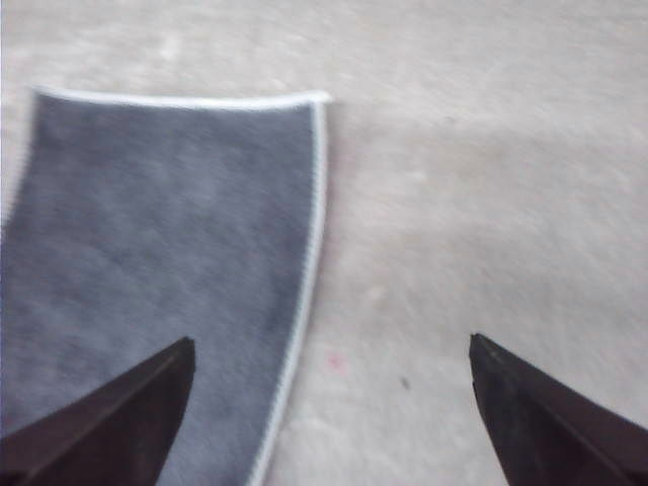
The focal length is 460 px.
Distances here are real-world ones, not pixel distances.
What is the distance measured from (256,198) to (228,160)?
3.5 centimetres

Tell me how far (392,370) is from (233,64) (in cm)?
22.6

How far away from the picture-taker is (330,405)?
0.771 feet

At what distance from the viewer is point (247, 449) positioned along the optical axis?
0.237m

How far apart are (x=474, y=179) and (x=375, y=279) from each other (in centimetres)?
7.9

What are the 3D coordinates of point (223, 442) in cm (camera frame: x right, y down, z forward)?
(-5.7, 10.5, 24.0)

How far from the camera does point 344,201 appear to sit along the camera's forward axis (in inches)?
10.51

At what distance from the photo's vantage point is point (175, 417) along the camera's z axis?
110mm

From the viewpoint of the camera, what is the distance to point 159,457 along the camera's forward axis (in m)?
0.103

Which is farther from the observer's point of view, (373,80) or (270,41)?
(270,41)

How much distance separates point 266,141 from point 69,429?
0.232 meters

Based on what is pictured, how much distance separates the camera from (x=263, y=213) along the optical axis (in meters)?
0.275

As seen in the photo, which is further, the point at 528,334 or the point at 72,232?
the point at 72,232

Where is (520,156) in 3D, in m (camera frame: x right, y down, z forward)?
(0.104, -0.047, 0.253)

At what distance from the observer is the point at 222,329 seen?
10.18 inches

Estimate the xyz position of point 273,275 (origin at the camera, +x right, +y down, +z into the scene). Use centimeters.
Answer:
(-3.4, 2.0, 26.2)

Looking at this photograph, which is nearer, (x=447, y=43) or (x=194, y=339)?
(x=194, y=339)

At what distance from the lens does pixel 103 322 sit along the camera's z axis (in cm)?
27.1

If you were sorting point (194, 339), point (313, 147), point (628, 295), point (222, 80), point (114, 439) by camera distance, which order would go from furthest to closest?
point (222, 80), point (313, 147), point (194, 339), point (628, 295), point (114, 439)

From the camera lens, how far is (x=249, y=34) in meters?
0.318

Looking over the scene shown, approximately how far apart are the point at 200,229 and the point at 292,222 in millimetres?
58

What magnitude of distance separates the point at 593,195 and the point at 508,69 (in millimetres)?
90

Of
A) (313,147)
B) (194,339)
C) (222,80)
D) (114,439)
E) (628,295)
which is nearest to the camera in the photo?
(114,439)
